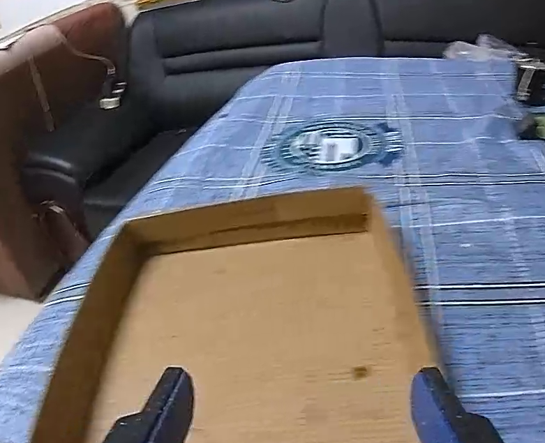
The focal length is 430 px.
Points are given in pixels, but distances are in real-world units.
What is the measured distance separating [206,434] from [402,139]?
0.373m

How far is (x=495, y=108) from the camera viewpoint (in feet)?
1.646

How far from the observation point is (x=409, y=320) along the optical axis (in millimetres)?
231

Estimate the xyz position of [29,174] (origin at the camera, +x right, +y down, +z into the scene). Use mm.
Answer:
(-853, -180, 1333)

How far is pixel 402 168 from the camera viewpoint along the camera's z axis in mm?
413

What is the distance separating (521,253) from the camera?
0.950ft

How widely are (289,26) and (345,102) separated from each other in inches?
36.10

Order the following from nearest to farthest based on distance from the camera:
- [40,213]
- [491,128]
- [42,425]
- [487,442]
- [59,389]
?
[487,442] → [42,425] → [59,389] → [491,128] → [40,213]

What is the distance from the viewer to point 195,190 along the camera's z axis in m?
0.429

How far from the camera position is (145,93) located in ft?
5.176

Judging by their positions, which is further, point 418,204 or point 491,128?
point 491,128

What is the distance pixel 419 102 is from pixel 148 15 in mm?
1386

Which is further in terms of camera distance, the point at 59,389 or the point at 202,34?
the point at 202,34

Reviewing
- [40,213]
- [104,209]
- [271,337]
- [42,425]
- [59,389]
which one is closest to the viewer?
[42,425]

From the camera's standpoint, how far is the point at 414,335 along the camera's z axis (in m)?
0.220

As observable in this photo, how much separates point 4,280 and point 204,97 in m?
1.076

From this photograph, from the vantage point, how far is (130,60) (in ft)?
5.195

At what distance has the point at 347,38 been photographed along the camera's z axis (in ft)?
4.256

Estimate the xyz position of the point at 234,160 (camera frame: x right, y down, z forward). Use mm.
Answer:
(-42, -68, 474)

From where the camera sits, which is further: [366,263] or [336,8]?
[336,8]

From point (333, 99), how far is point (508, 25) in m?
0.960

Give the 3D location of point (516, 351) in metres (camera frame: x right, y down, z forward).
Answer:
(0.150, 0.078, 0.224)

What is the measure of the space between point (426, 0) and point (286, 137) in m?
1.027
